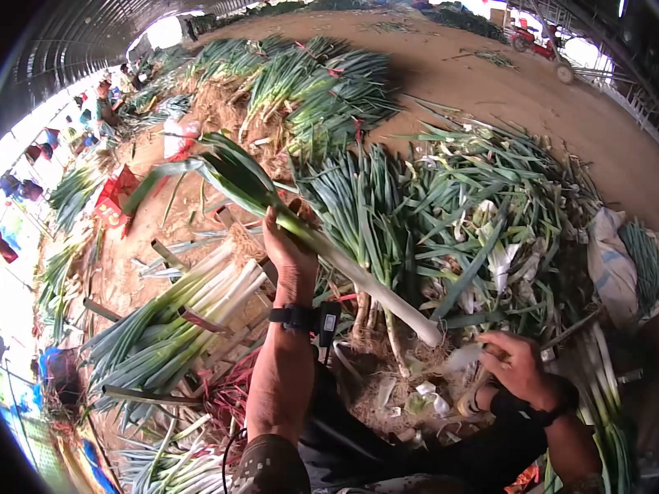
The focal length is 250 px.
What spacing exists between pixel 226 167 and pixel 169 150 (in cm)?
181.4

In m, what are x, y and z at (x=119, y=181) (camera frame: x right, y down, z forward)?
(-1.637, -0.488, 1.397)

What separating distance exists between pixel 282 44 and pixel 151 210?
5.999 feet

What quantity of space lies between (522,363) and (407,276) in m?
0.62

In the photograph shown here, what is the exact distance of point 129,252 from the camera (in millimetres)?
1257

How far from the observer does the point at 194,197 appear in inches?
54.52

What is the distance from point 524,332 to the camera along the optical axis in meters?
0.70

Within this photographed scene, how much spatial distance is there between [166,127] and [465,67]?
10.296 feet

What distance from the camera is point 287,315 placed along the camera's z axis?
0.35 meters

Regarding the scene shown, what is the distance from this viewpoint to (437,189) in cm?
97.8

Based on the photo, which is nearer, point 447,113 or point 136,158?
point 447,113

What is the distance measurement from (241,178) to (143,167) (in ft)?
7.12

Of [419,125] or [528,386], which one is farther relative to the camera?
[419,125]

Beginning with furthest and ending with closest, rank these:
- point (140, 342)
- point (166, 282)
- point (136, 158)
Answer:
point (136, 158) > point (166, 282) > point (140, 342)

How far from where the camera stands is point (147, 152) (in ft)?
6.31

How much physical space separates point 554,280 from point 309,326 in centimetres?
101.8

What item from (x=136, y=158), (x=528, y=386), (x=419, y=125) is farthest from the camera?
(x=136, y=158)

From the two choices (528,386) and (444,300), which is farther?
(444,300)

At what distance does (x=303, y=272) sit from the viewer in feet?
1.25

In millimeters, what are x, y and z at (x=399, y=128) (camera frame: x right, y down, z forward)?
(425, -748, 1419)

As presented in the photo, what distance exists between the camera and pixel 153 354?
57.9 cm

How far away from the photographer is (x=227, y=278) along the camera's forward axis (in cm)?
74.9

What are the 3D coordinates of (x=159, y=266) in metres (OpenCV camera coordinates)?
(-0.937, 0.106, 1.159)
